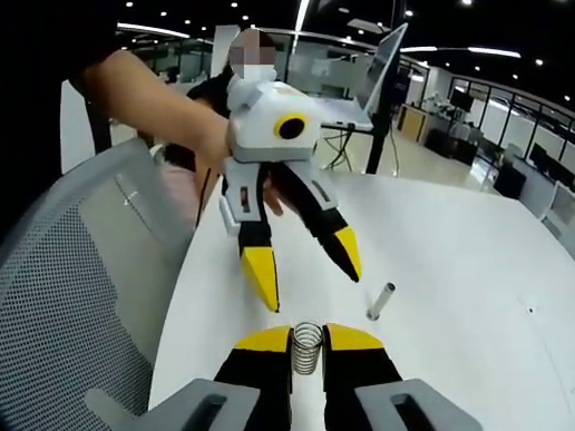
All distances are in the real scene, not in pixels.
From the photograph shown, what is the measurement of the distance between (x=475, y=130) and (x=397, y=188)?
5.345 metres

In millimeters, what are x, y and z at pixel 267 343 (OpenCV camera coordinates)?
(-9, 53, 88)

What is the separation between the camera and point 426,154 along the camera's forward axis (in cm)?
391.7

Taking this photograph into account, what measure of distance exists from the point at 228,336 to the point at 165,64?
252.99 inches

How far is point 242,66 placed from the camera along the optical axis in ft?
0.536

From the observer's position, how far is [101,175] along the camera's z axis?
201 millimetres

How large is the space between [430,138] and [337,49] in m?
2.949

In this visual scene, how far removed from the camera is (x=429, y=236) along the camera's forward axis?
15.79 inches

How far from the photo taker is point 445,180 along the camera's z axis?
9.529 feet

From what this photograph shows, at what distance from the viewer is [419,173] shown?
295.4cm

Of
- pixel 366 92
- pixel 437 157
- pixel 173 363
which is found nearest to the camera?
pixel 173 363

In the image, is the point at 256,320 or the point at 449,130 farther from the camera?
the point at 449,130

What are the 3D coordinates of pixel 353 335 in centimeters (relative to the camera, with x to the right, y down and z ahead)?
(2.9, 5.3, 9.1)

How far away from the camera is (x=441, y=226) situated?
0.436m

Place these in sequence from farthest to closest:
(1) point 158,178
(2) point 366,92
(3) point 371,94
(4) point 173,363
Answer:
1. (2) point 366,92
2. (3) point 371,94
3. (1) point 158,178
4. (4) point 173,363

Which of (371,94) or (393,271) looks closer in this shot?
(393,271)

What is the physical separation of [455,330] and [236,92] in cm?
36.8

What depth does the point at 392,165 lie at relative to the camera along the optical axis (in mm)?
3053

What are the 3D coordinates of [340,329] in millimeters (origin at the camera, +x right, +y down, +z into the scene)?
(24, 53, 99)

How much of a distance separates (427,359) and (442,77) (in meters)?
6.906

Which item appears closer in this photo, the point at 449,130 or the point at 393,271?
the point at 393,271

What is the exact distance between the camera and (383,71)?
371 mm

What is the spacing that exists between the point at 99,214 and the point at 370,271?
352 millimetres
